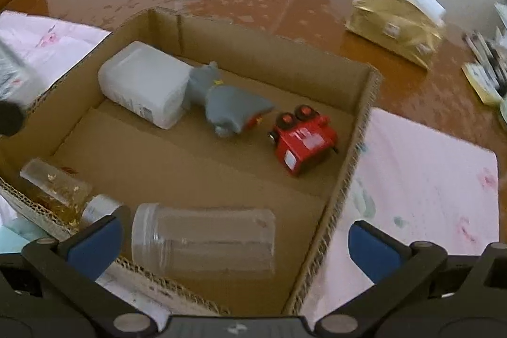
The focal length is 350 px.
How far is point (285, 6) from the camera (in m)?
0.497
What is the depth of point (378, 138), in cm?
34.0
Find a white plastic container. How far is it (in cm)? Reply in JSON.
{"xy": [145, 90], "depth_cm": 30.0}
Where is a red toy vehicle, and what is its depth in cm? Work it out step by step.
Position in the image: (303, 142)
Endpoints: (275, 153), (328, 118)
Apparent size = sqrt((328 - 275)^2 + (153 - 118)^2) = 64 px
True size: about 5.5 cm
Distance from the camera = focal length * true size / apparent size = 350 * 5.5 / 64 = 30.1 cm
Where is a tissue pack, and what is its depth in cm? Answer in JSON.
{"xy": [395, 29], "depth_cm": 41.0}
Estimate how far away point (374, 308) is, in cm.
6.0
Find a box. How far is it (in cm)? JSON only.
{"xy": [248, 172], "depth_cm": 29.5}
